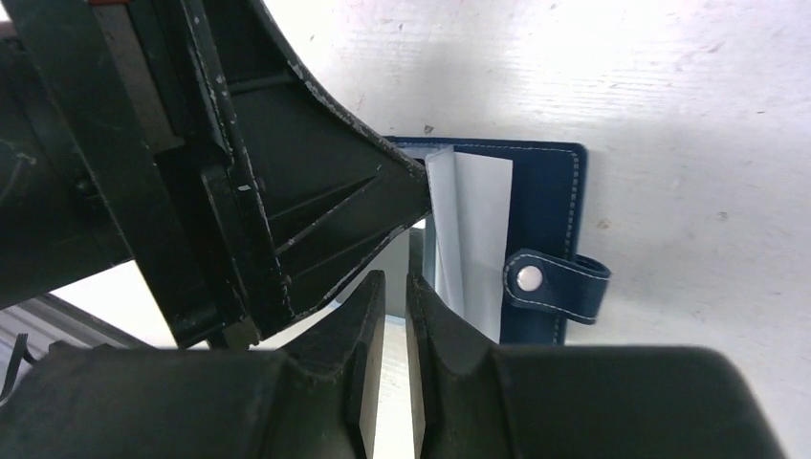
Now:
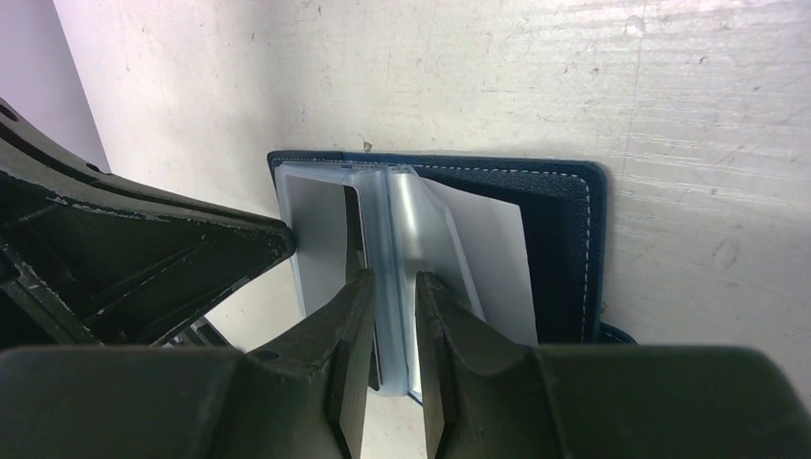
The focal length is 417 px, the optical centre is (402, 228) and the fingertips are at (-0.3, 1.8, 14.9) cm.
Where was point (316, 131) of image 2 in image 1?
[372, 116]
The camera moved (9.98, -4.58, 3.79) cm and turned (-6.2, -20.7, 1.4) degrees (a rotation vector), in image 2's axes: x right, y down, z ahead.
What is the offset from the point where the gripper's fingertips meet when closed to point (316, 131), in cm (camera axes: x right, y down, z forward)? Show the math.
Match in image 1: (372, 116)
Lens distortion: small
Corrected for the turn = (372, 116) rotated by (6.2, 20.7, -1.4) degrees = (524, 59)
Parallax in x = 524 − 316 = 208 px
Pixels from centre = 524 − 402 = 122 px
Depth = (focal length × move right − pixels from centre × move ahead) ÷ parallax = (417 × 9.98 − 122 × 3.79) ÷ 208 = (4161.66 − 462.38) ÷ 208 = 3699.28 ÷ 208 = 17.8 cm
Right of the camera = (x − centre x) × depth ÷ focal length = (316 − 402) × 17.8 ÷ 417 = -3.7 cm
Down from the camera = (y − centre y) × depth ÷ focal length = (131 − 228) × 17.8 ÷ 417 = -4.1 cm
Offset = (right, down, depth) − fingertips = (-3.7, -4.1, 17.8) − (-0.3, 1.8, 14.9) = (-3.4, -5.9, 2.9) cm
Is that point where the fingertips would close? no
